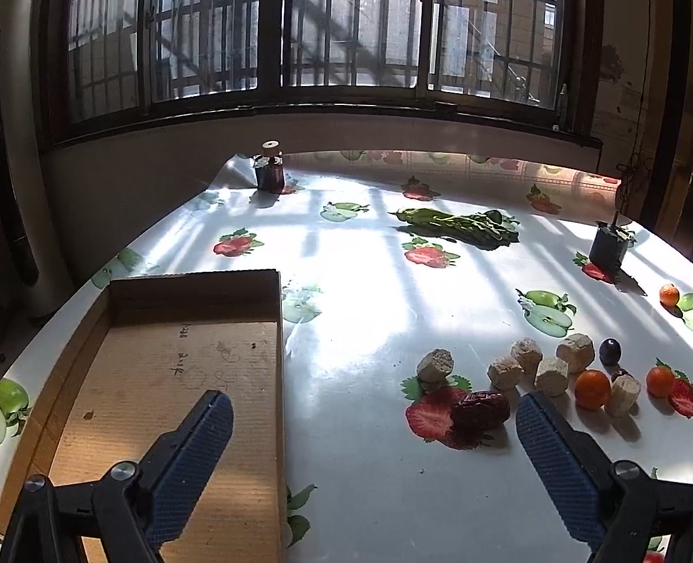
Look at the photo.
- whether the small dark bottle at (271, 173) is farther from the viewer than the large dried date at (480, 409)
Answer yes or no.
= yes
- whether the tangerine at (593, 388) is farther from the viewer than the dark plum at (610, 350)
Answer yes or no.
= no
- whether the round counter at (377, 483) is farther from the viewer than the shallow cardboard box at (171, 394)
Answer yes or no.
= no
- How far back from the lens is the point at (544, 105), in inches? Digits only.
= 49.3
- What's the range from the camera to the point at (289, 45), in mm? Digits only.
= 1255
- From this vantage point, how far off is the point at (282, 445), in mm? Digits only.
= 226
